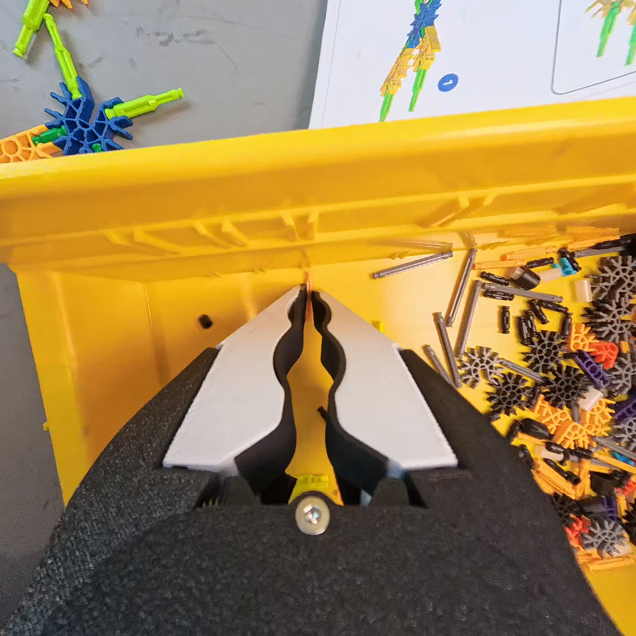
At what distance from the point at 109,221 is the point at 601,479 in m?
0.247

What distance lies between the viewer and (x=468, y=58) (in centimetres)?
11.4

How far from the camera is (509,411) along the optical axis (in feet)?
0.520

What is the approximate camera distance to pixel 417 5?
12.8 centimetres

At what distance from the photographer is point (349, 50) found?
140 mm

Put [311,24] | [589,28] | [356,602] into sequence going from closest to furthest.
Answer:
[356,602] → [589,28] → [311,24]

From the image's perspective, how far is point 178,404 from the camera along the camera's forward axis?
0.076 metres

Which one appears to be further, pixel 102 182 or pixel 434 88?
pixel 434 88

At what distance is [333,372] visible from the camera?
0.105 metres

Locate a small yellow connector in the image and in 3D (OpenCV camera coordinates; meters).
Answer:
(309,484), at (-0.005, 0.091, 0.163)

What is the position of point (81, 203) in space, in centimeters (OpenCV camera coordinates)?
(-5.2, -2.5, 6.5)

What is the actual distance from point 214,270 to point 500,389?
0.157 metres

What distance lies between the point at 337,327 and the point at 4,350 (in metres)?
0.181

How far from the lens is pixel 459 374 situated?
0.158 metres

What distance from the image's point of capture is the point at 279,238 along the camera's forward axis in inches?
4.10

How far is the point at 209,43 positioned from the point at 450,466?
0.198 m

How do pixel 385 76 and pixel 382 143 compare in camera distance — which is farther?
pixel 385 76

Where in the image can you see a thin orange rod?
(309, 286)

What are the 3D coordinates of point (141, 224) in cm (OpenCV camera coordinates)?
(-4.7, -2.5, 7.8)
